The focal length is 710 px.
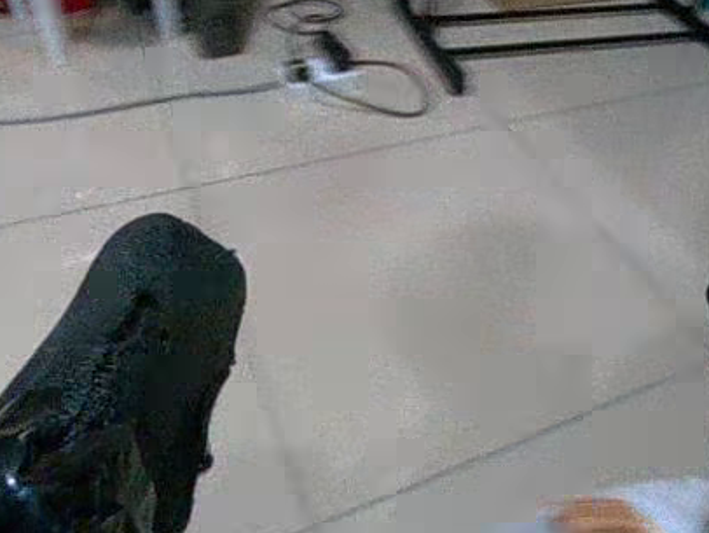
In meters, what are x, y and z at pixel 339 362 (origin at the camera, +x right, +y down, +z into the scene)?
(-0.016, 0.114, 0.874)

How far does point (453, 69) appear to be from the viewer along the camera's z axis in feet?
4.09

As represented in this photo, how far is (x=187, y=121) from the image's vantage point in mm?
1176

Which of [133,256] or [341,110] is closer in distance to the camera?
[133,256]

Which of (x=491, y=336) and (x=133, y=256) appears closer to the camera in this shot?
(x=133, y=256)

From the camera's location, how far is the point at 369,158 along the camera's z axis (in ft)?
3.68

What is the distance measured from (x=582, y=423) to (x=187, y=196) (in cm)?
62.7

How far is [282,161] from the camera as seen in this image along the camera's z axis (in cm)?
111.1

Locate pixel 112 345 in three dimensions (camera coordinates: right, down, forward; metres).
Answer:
(-0.023, 0.007, 0.073)

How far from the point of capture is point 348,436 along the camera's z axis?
0.81 meters

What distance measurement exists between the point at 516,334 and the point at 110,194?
608 mm

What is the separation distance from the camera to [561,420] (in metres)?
0.82

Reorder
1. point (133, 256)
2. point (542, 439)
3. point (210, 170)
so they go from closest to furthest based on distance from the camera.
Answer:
point (133, 256), point (542, 439), point (210, 170)

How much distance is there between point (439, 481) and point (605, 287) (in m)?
0.36

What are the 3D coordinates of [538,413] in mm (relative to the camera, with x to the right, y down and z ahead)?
(216, 171, 828)

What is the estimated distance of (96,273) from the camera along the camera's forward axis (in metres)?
0.09

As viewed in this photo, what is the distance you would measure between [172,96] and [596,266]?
2.478 feet

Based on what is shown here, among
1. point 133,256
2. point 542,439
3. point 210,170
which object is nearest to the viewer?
point 133,256

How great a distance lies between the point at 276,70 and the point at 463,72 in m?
0.34

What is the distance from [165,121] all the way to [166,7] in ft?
0.90

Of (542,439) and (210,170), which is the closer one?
(542,439)

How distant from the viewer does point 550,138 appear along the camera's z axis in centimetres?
116.7

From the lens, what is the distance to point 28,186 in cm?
106.7
